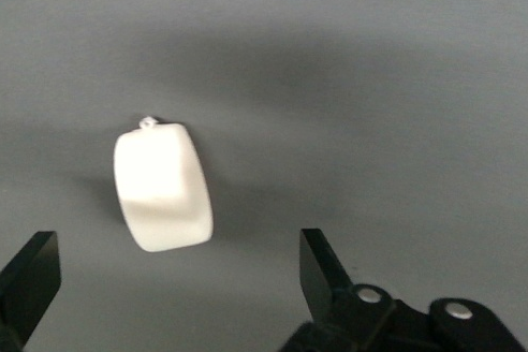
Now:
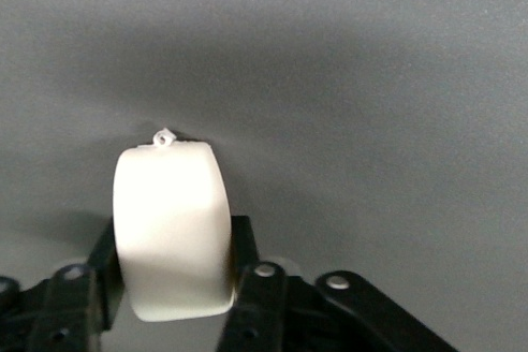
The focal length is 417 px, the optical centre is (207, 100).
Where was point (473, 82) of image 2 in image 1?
[376, 63]
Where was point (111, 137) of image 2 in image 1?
[114, 119]
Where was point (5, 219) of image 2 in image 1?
[43, 184]
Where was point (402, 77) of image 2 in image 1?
[322, 63]
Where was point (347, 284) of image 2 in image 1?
on the gripper
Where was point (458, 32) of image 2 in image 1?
[359, 27]
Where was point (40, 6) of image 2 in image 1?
[59, 29]
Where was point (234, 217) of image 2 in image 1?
[207, 173]
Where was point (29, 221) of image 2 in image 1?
[60, 185]
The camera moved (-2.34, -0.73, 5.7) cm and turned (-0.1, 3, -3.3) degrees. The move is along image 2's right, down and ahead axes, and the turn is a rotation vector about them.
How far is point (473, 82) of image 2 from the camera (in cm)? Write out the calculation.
Same point in image 1: (376, 63)
Lens distortion: small
Corrected for the turn = (376, 63) rotated by (0.1, -3, 3.3) degrees = (353, 72)
Shift in x = 353 − 473 = -120 px
Pixels from centre = 353 − 207 = 146 px
Depth = (focal length × move right − pixels from centre × move ahead) ÷ shift = (417 × (-2.34) − 146 × 5.7) ÷ (-120) = (-975.78 − 832.2) ÷ (-120) = -1807.98 ÷ (-120) = 15.1 cm
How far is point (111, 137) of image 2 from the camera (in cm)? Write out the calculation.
Same point in image 1: (114, 119)
Lens distortion: small
Corrected for the turn = (114, 119) rotated by (0.1, -3, 3.3) degrees = (90, 112)
Shift in y = 112 − 137 = -25 px
Pixels from centre = 112 − 100 = 12 px
Depth = (focal length × move down − pixels from centre × move ahead) ÷ shift = (417 × (-0.73) − 12 × 5.7) ÷ (-25) = (-304.41 − 68.4) ÷ (-25) = -372.81 ÷ (-25) = 14.9 cm
